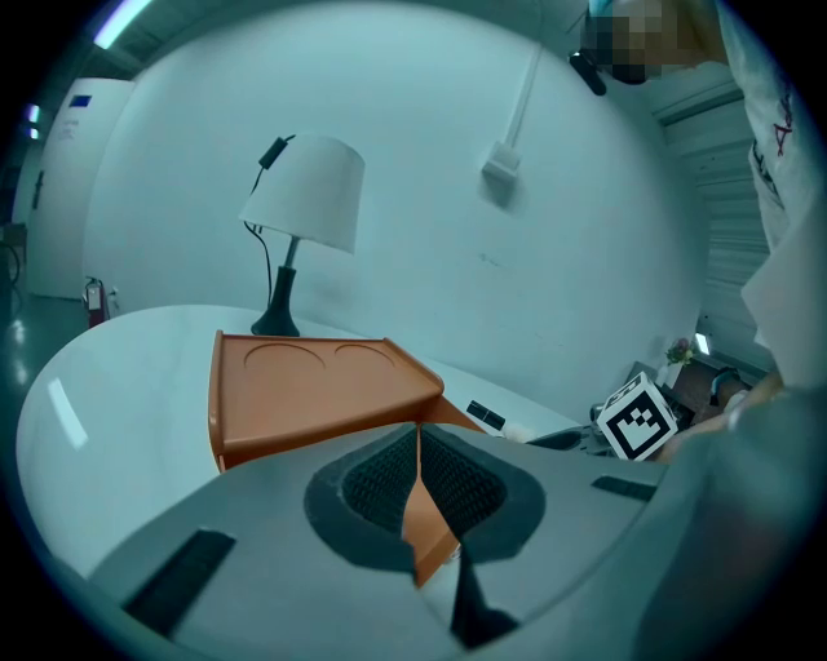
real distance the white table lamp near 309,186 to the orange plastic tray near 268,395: 0.273 m
